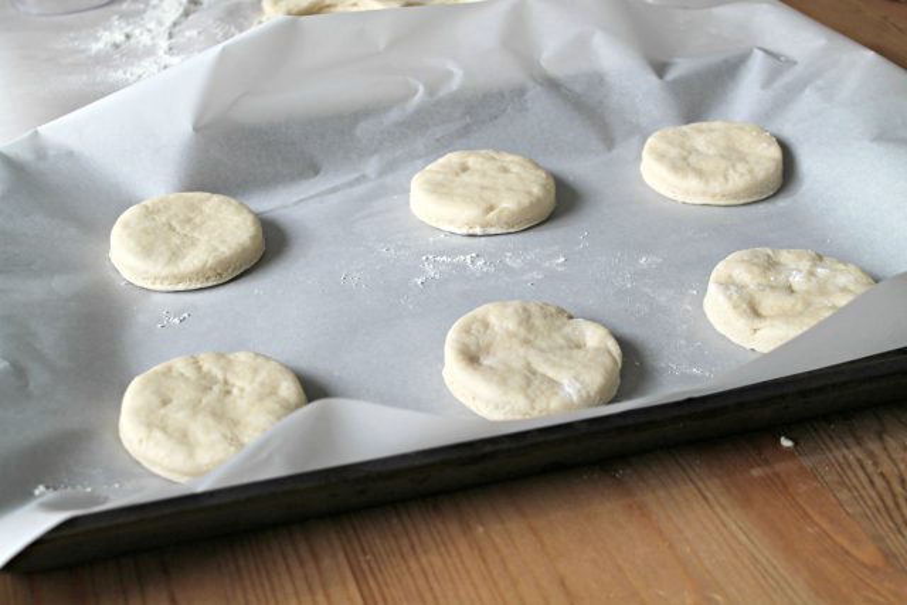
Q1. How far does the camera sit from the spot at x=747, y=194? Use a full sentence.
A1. The distance from the camera to the spot at x=747, y=194 is 76.0 cm.

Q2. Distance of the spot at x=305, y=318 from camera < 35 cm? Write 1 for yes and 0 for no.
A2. 0

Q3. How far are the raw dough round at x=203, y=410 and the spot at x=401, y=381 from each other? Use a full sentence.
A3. The distance from the raw dough round at x=203, y=410 to the spot at x=401, y=381 is 8.4 cm.

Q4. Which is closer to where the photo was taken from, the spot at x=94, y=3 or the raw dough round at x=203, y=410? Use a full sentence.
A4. Of the spot at x=94, y=3 and the raw dough round at x=203, y=410, nearest the camera position is the raw dough round at x=203, y=410.

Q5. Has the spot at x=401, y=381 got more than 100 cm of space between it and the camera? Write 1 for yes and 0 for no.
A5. 0

